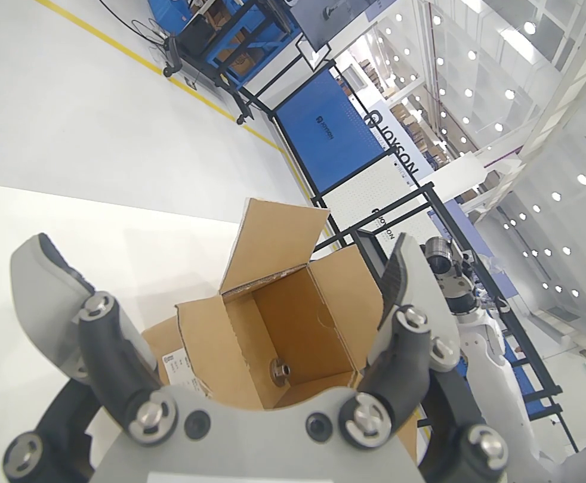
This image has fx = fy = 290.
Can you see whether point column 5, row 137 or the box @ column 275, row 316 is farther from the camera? point column 5, row 137
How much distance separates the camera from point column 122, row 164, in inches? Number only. 54.7
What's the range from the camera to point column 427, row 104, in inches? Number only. 230.9
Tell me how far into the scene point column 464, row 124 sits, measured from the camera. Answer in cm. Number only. 592.0
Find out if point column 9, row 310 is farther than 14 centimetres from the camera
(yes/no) Yes
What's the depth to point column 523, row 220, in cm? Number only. 615.6
